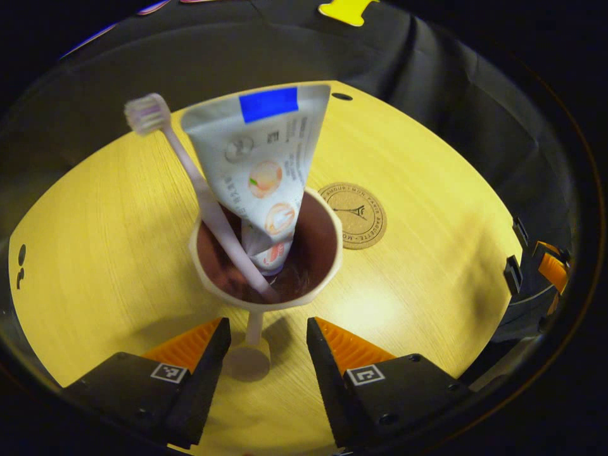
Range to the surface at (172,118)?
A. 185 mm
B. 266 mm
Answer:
B. 266 mm
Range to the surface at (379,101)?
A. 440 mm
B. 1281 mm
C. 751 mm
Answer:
A. 440 mm
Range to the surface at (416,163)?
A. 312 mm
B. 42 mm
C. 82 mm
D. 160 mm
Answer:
A. 312 mm
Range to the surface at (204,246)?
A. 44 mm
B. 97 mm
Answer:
B. 97 mm
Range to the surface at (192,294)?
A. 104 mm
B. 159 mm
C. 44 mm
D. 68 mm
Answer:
B. 159 mm
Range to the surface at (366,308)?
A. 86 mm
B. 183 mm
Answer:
B. 183 mm
